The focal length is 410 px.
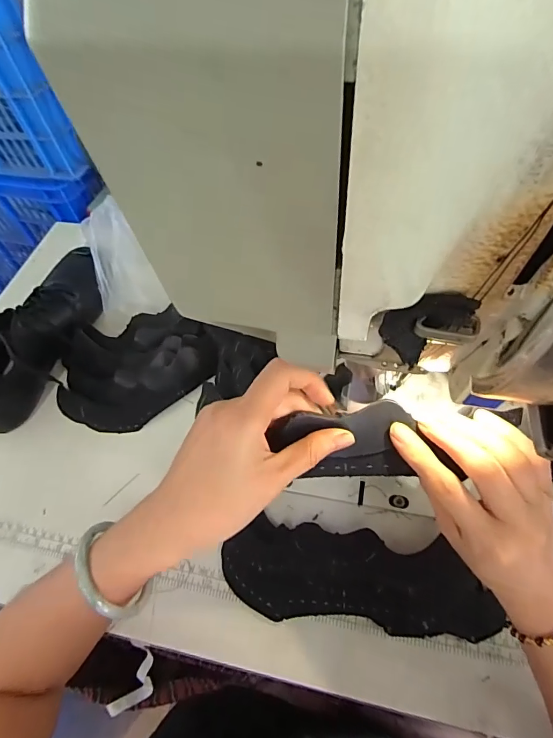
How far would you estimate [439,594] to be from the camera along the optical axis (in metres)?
0.35

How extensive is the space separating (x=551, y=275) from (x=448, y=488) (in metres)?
0.15

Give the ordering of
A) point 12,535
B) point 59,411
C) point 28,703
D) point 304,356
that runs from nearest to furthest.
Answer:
point 304,356 → point 28,703 → point 12,535 → point 59,411

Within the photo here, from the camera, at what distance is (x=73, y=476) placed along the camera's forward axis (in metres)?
0.47

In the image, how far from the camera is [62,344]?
0.52m

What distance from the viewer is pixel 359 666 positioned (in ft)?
1.16

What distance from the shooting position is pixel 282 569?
0.38 metres

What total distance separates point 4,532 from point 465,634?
45.5 cm

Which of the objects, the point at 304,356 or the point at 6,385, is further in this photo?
the point at 6,385

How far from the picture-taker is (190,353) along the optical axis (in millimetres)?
506

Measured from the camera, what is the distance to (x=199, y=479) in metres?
0.22

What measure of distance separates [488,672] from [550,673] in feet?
0.29

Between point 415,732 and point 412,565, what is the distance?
27.2 cm

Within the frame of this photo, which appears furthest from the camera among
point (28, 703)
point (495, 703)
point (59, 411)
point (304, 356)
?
point (59, 411)

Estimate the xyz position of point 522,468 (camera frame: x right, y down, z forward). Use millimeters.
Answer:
(129, 52, 218)

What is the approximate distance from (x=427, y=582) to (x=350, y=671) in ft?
0.33

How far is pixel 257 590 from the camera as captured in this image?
0.37 metres

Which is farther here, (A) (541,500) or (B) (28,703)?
(B) (28,703)

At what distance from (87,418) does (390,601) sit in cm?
37.9

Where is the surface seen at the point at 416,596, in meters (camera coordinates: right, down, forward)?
(0.119, 0.193, 0.352)

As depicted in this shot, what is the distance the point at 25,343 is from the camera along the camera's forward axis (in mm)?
475

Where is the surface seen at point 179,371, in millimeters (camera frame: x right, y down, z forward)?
(-118, 3, 506)

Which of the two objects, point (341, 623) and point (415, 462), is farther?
point (341, 623)
